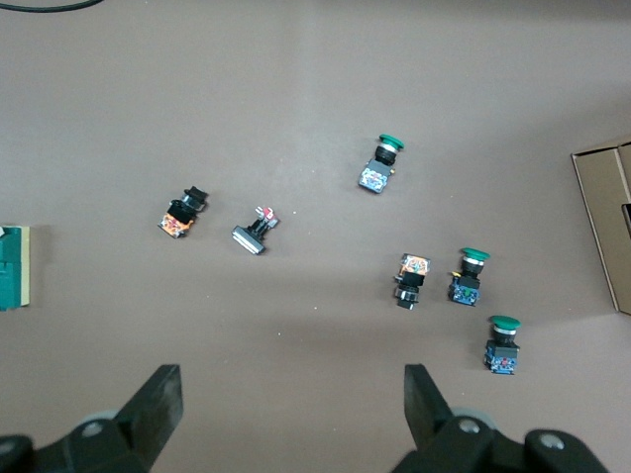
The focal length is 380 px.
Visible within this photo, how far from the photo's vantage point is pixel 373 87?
0.55 metres

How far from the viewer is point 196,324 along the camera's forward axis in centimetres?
57.9

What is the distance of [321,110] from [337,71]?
6.0 centimetres

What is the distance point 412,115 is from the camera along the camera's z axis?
21.75 inches

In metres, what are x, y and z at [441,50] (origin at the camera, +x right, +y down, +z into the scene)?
(0.181, -0.267, 0.547)

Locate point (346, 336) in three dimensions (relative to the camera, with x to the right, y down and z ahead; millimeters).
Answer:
(46, 150, 572)

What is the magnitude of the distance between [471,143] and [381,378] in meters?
0.37

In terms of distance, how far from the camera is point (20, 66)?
56.9 cm

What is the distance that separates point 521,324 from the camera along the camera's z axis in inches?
22.12

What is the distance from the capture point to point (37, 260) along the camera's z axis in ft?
1.91

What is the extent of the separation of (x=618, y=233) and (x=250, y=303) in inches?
20.35

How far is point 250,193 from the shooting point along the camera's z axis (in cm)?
56.7

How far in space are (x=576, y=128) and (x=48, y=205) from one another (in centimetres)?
78.8

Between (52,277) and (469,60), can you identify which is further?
(52,277)

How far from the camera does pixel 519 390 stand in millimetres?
567

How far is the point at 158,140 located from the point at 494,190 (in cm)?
49.9

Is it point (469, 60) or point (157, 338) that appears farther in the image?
point (157, 338)

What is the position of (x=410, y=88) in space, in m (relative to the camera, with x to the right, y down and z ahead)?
(0.137, -0.214, 0.551)

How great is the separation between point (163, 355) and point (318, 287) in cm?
25.9

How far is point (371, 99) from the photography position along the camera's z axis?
553 millimetres
